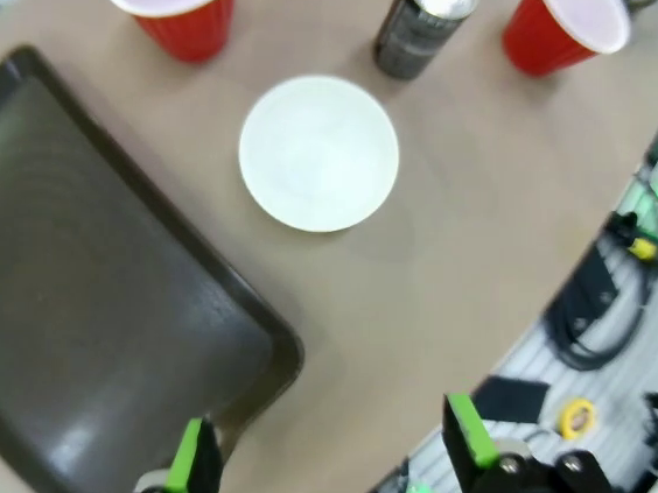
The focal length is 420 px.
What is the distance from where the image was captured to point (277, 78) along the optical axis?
0.991 ft

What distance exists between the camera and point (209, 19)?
0.762 feet

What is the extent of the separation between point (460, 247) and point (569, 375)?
37.5 centimetres

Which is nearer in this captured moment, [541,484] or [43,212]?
[541,484]

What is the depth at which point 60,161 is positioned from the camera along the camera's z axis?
0.902ft

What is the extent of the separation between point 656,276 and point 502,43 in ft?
1.655

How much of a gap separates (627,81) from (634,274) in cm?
33.0

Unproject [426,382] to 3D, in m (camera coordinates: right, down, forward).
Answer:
(0.079, 0.109, 0.323)

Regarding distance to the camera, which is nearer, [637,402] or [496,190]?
[496,190]

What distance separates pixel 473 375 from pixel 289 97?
0.258 m

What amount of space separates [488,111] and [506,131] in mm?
23

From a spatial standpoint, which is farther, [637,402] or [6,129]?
[637,402]

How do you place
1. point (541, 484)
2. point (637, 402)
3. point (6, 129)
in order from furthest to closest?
point (637, 402)
point (6, 129)
point (541, 484)

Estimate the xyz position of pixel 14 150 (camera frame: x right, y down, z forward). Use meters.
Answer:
(-0.251, -0.079, 0.268)

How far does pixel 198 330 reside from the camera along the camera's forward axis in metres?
0.299

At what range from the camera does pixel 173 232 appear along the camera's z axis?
0.290 m

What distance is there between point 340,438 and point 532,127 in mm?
304

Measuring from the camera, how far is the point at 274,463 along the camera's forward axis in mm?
315

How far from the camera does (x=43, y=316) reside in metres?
0.276

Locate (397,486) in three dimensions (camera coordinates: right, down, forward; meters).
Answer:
(0.092, 0.308, 0.481)

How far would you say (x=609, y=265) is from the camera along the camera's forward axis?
52.1cm

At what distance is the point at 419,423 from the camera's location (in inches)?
12.72

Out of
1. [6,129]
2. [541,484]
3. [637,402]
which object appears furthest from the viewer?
[637,402]
